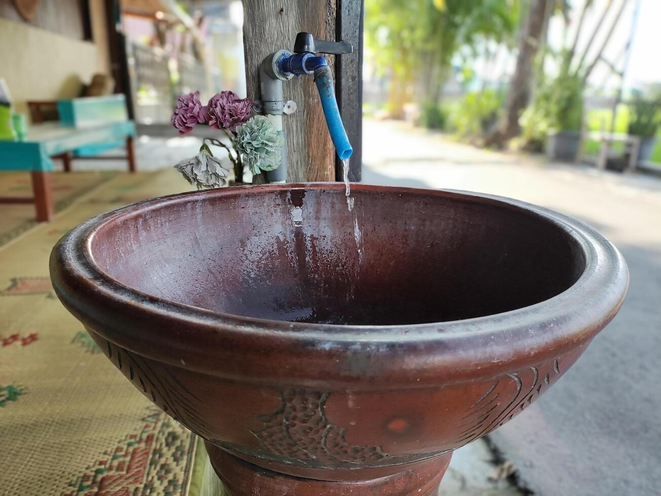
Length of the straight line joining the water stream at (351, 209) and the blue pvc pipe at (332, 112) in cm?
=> about 16.2cm
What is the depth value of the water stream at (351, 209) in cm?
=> about 84.9cm
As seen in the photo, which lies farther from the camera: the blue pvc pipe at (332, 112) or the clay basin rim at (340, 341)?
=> the blue pvc pipe
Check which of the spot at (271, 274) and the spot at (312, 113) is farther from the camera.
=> the spot at (312, 113)
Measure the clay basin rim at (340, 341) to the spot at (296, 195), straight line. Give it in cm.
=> about 39.9cm
